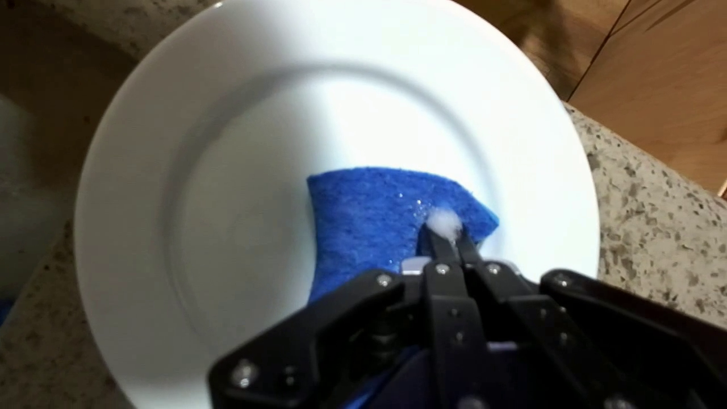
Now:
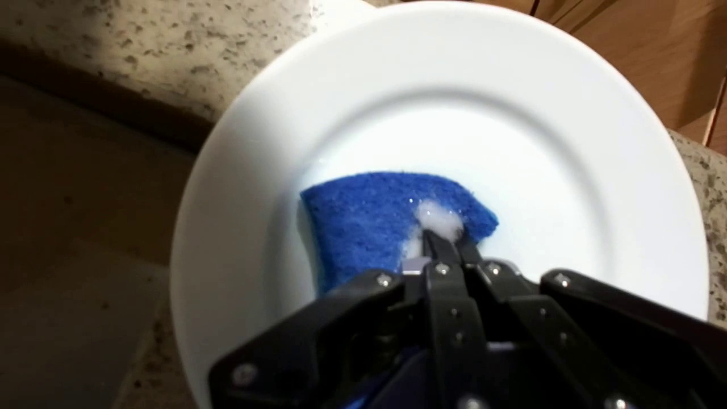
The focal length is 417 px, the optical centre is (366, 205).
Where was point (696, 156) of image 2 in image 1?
[621, 161]
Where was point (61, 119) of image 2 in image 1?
[88, 49]
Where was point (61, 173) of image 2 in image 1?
[82, 97]
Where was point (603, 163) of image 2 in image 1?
[486, 149]
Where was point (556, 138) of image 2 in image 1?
[442, 116]
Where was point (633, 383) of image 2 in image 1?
on the gripper
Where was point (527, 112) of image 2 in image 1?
[415, 86]
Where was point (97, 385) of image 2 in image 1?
hidden
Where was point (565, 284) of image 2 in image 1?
on the gripper
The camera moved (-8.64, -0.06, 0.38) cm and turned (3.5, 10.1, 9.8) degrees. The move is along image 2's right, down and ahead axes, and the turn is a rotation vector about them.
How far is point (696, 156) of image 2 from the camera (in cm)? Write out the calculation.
Same point in image 1: (621, 161)
Lens distortion: small
Corrected for the turn = (621, 161) rotated by (-3.5, -10.1, -9.8) degrees = (520, 156)
Disparity in x = 520 - 696 = -176 px
Pixels from centre = 520 - 366 = 154 px
Depth = (focal length · move right - pixels from centre · move ahead) / disparity = (417 · (-8.64) - 154 · 0.38) / (-176) = (-3602.88 - 58.52) / (-176) = -3661.4 / (-176) = 20.8 cm
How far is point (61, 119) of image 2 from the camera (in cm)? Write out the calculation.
Same point in image 1: (88, 49)
Lens distortion: small
Corrected for the turn = (88, 49) rotated by (-3.5, -10.1, -9.8) degrees = (-52, 118)
Disparity in x = -52 - 61 = -113 px
Pixels from centre = -52 - 366 = -418 px
Depth = (focal length · move right - pixels from centre · move ahead) / disparity = (417 · (-8.64) - (-418) · 0.38) / (-113) = (-3602.88 - (-158.84)) / (-113) = -3444.04 / (-113) = 30.5 cm
